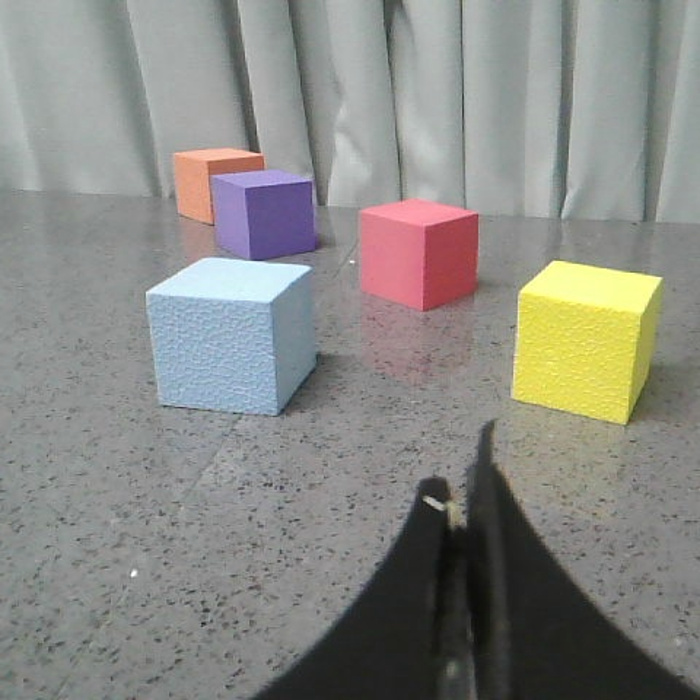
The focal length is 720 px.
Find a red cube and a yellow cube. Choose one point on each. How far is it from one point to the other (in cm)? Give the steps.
Red cube: pixel (417, 241), depth ≈ 47.3 cm
Yellow cube: pixel (586, 320), depth ≈ 34.0 cm
Difference in the image plane ≈ 10.2 cm
Depth difference = 47.3 − 34.0 = 13.3 cm
Distance = √(difference in the image plane² + depth difference²) = √(10.2² + 13.3²) = 16.8 cm
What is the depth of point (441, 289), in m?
0.497
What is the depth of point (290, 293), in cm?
35.4
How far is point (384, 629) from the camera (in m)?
0.073
